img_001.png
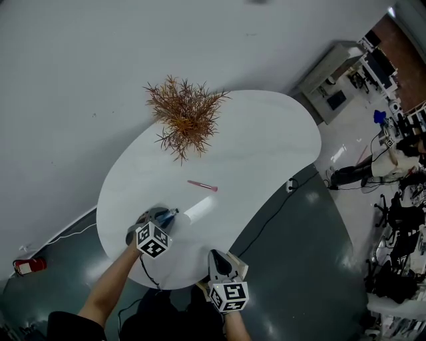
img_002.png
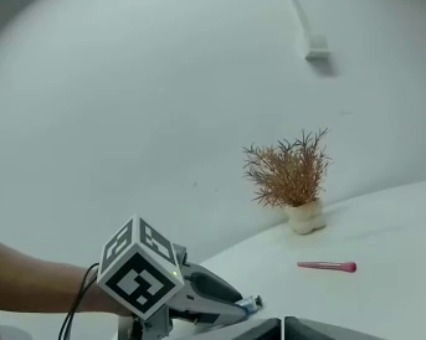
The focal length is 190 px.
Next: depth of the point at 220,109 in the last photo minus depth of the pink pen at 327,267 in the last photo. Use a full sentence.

The point at 220,109 in the last photo sits deeper in the scene than the pink pen at 327,267 in the last photo, by 0.378 metres.

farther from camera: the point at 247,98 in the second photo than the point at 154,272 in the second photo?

yes

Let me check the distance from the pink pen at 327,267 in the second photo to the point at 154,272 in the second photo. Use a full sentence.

The straight-line distance between the pink pen at 327,267 in the second photo and the point at 154,272 in the second photo is 0.272 metres.

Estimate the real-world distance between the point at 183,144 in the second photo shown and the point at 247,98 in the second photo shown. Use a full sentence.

The point at 183,144 in the second photo shown and the point at 247,98 in the second photo shown sit about 0.248 metres from each other.

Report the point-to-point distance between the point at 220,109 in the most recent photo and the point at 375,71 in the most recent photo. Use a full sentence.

The point at 375,71 in the most recent photo lies at a distance from the point at 220,109 in the most recent photo of about 0.667 metres.

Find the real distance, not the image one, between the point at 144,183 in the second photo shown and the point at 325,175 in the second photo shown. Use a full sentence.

The point at 325,175 in the second photo shown lies at a distance from the point at 144,183 in the second photo shown of about 0.609 metres.

